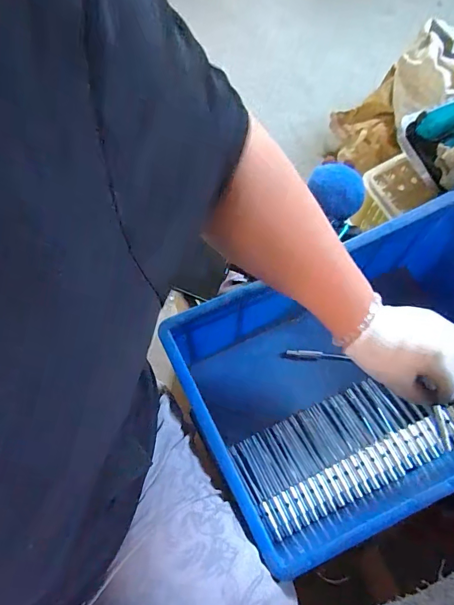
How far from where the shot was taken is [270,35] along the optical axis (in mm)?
1306

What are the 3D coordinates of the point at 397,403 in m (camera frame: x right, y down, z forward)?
(0.231, 0.149, 0.519)

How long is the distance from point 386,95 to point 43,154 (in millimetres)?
1002

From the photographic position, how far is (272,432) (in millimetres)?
506

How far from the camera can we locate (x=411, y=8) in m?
1.30

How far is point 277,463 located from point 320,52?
1.17m

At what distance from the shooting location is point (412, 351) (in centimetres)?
38.4

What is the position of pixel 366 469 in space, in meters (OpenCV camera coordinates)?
(0.177, 0.221, 0.462)

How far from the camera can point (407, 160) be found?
0.74 m

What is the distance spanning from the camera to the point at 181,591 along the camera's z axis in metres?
0.28

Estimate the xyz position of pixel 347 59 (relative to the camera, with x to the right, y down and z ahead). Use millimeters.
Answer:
(314, -584, 1258)

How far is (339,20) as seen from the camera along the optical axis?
1312 mm

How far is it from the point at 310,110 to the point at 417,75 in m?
0.36

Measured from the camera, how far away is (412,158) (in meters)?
0.74

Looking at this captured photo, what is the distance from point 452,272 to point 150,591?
1.667ft

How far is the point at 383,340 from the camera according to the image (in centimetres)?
39.4

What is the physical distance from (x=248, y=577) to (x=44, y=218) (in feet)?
1.06
